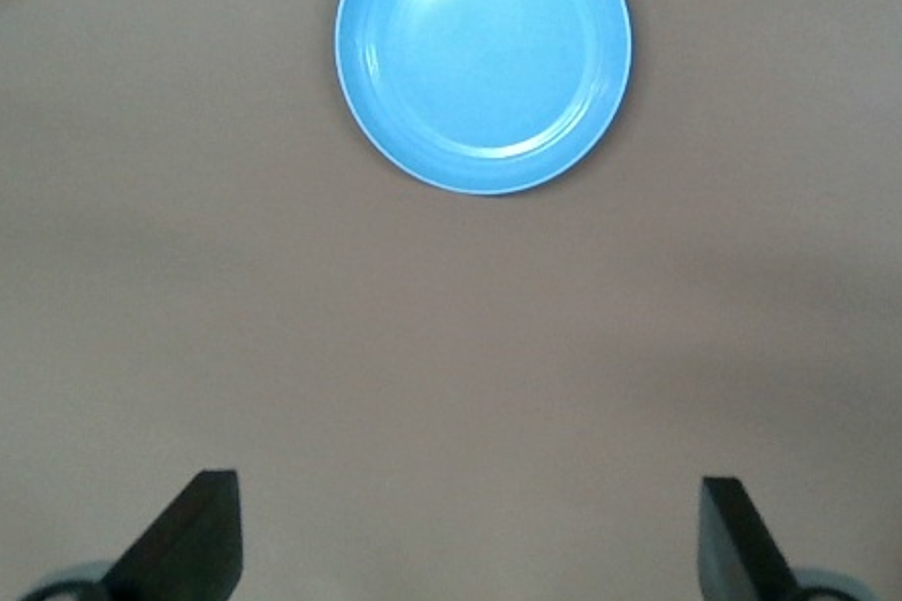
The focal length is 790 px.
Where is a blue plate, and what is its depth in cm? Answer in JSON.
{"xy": [482, 43], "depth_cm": 53.9}
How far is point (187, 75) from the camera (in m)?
0.56
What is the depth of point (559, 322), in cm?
58.6
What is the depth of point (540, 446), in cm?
60.9
